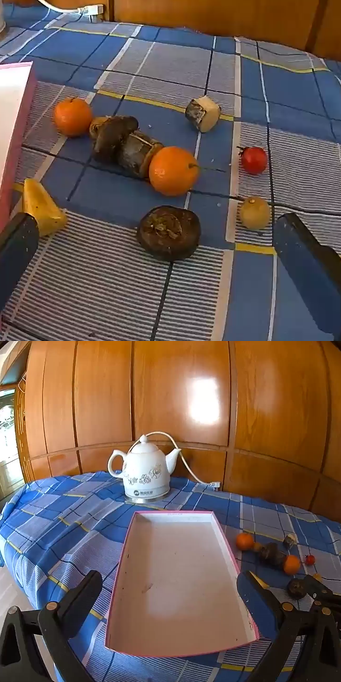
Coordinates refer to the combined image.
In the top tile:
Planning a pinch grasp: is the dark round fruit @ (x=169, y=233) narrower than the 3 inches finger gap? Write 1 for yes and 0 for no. 1
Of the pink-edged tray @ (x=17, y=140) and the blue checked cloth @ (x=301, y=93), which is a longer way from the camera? The blue checked cloth
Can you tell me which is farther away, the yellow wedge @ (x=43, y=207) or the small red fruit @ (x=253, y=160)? The small red fruit
